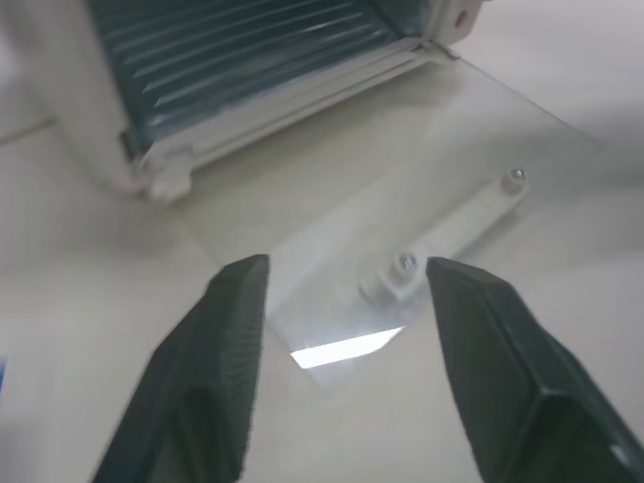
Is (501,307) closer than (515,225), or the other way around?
(501,307)

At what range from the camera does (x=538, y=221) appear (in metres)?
0.237

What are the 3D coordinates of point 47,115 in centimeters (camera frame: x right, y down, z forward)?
(-18.7, -8.7, 26.6)

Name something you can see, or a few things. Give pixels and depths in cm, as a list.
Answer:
- door [332,293]: 20.4 cm

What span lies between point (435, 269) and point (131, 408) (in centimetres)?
7.0

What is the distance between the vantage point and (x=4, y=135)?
0.857ft

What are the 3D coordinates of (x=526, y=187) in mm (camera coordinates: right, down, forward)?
(131, -35, 252)

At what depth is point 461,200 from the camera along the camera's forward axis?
0.244m

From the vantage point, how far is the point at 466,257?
220 mm

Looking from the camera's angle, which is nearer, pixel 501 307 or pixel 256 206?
pixel 501 307

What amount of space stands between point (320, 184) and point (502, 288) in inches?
7.11

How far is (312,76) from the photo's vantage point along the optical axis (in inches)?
10.00

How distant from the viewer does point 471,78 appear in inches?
12.68

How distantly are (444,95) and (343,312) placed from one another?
203 millimetres

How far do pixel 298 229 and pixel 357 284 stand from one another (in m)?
0.047

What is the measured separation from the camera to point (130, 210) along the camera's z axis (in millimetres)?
223

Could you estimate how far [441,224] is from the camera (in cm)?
23.1

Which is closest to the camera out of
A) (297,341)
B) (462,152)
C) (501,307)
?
(501,307)
